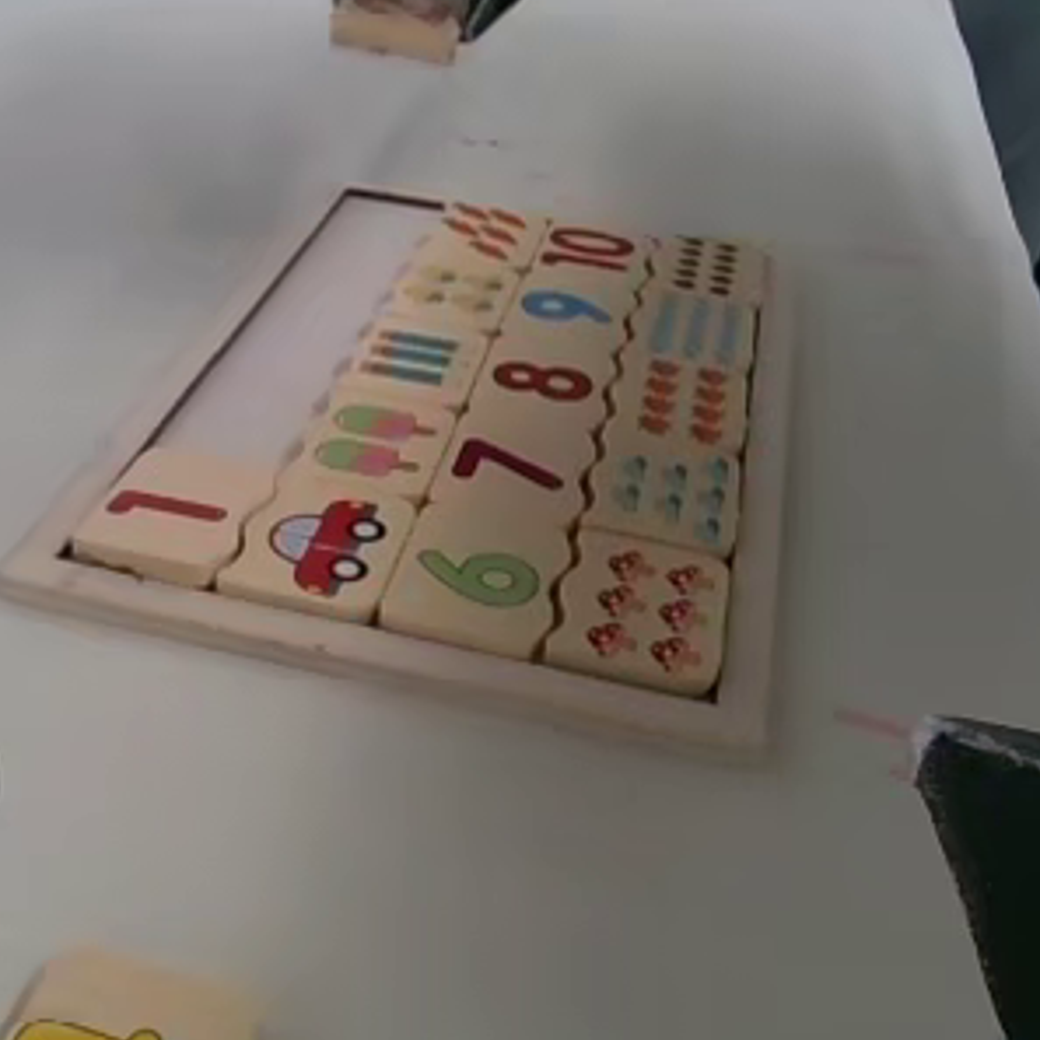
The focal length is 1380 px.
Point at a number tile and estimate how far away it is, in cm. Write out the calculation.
Location: (635, 604)
Edge pixels: (556, 593), (724, 631)
Span in the image = √((724 − 556)² + (631 − 593)²) = 172 px
Actual span ≈ 2.8 cm
Depth = focal length × actual span / span in the image = 1380 × 2.8 / 172 = 22.5 cm
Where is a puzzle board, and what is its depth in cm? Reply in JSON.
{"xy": [481, 428], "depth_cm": 27.4}
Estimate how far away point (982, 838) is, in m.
0.09
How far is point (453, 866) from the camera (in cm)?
19.0
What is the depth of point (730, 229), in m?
0.38
